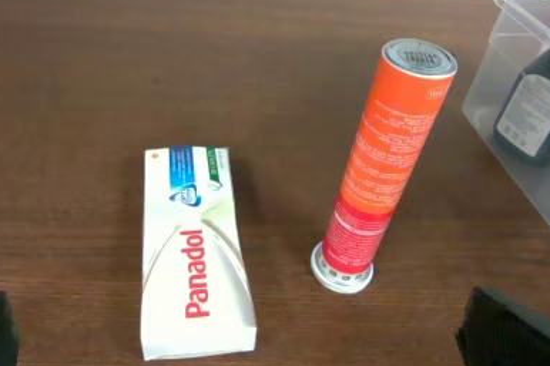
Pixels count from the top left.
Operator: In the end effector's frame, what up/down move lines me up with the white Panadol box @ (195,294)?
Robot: 7.9 cm down
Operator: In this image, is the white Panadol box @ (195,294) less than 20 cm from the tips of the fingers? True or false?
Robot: true
